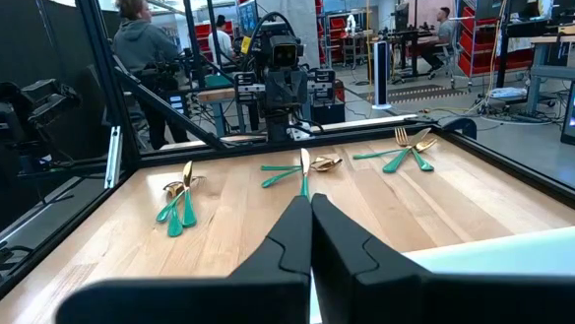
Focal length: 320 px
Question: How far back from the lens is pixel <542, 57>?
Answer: ~3049 mm.

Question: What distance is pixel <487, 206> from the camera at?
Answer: ~439 mm.

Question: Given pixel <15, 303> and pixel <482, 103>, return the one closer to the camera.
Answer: Pixel <15, 303>.

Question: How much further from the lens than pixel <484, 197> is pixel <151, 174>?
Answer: ~242 mm.

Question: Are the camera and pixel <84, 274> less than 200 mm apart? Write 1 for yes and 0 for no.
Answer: 0

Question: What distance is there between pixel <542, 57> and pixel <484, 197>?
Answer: ~3486 mm.

